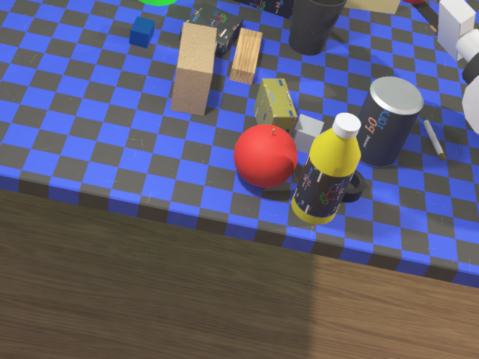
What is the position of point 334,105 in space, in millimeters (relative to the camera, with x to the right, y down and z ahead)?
(142, -111, 1127)

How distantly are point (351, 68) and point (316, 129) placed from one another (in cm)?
20.9

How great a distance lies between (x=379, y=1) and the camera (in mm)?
1302

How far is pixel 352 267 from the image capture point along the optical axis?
6.000ft

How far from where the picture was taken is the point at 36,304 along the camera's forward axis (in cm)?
160.0

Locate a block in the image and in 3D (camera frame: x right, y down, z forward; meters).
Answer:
(245,56), at (0.010, -0.185, 1.130)

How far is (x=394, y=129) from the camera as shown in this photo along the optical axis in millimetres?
995

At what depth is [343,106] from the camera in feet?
3.709

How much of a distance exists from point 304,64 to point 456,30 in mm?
233

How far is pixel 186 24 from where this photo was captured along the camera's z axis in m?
1.061

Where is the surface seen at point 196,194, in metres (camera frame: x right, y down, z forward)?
(-0.055, 0.019, 0.960)

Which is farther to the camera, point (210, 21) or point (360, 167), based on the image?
point (210, 21)

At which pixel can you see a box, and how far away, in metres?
[275,105], 1.009 metres

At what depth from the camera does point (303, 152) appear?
104.7 centimetres

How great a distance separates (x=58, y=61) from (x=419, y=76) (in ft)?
1.866

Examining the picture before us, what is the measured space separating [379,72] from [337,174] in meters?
0.370

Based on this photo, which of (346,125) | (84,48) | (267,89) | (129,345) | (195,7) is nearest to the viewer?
(346,125)

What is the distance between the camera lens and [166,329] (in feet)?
5.312
